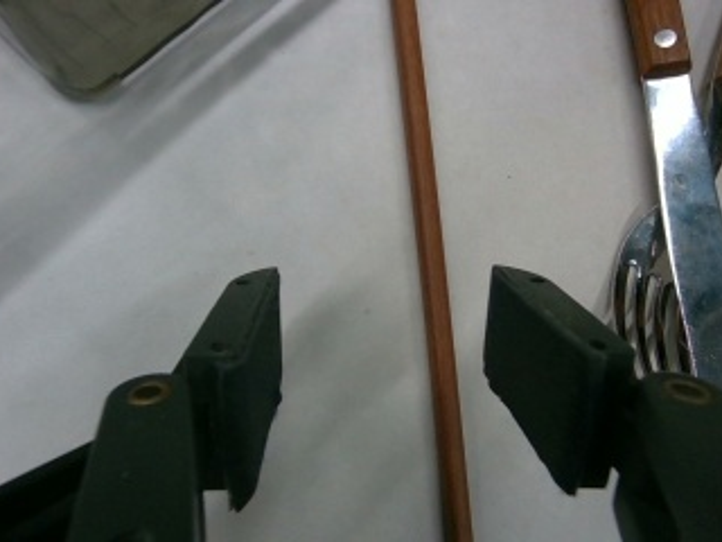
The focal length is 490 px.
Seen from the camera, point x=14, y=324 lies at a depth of 5 in.
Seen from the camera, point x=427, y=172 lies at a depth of 5 in.
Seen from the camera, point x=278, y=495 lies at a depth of 5 in.
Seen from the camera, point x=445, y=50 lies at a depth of 6 in.
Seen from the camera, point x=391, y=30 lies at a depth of 6 in.
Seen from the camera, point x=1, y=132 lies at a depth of 5 in.
